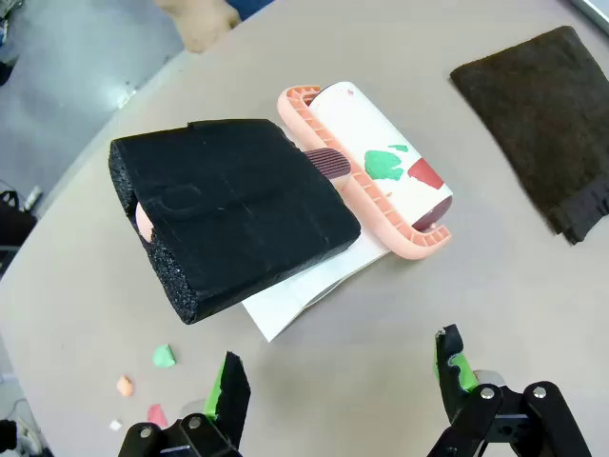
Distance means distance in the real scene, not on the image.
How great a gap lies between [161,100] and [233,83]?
0.079 m

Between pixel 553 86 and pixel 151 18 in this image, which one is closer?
pixel 553 86

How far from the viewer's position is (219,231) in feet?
0.387

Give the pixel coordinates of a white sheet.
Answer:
(295, 295)

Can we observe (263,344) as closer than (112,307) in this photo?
Yes

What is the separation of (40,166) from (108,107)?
0.590 meters

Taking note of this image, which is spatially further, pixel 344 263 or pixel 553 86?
pixel 553 86

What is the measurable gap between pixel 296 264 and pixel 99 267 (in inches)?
9.79

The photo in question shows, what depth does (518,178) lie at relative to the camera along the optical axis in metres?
0.228

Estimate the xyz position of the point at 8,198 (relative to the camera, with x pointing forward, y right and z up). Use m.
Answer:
(1.630, -1.921, 0.229)

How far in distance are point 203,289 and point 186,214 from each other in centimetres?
2.9

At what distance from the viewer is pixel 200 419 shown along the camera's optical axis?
8.5 cm

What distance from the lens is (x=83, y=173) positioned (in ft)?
1.032

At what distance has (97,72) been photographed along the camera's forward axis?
1439mm

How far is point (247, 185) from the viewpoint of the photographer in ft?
0.448

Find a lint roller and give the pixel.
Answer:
[382, 163]

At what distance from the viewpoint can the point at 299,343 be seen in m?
0.240

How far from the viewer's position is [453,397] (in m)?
0.090

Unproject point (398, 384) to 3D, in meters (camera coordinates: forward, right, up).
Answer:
(0.221, 0.066, -0.105)
